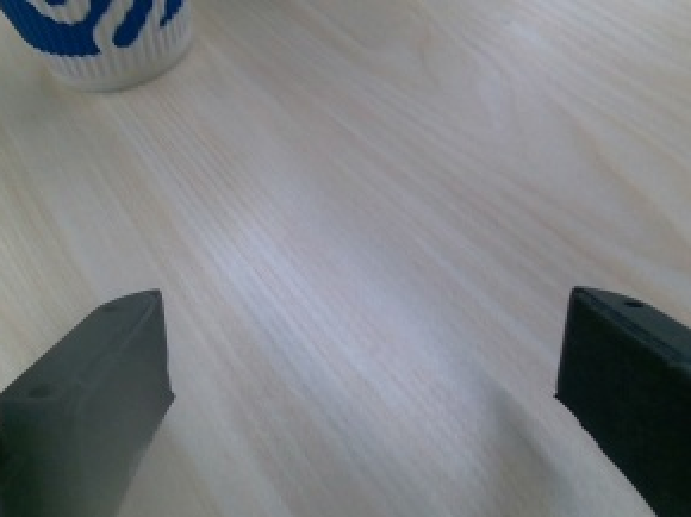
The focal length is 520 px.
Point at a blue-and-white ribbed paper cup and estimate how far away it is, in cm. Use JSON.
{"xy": [106, 41], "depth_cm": 16.8}
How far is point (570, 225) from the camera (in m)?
0.146
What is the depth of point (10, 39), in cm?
20.5
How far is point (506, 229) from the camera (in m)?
0.146
